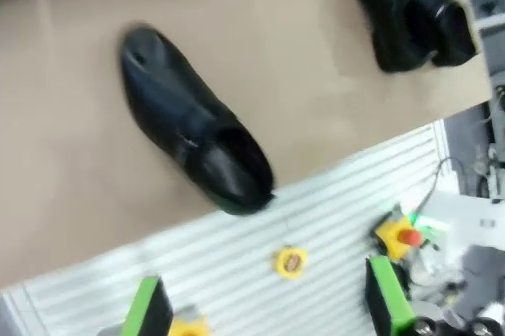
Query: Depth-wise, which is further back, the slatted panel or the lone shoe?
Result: The slatted panel.
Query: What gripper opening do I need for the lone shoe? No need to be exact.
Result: About 0.09 metres.
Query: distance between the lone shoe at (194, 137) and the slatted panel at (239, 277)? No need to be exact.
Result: About 0.36 metres.
